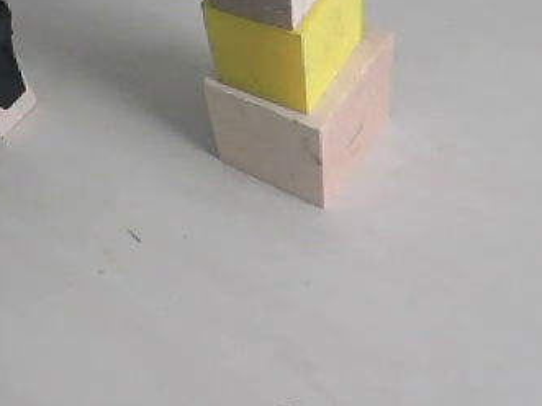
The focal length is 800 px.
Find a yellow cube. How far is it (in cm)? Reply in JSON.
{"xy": [284, 66], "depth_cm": 41.8}
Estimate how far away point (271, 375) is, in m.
0.455
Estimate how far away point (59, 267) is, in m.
0.521
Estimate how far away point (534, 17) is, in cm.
53.7
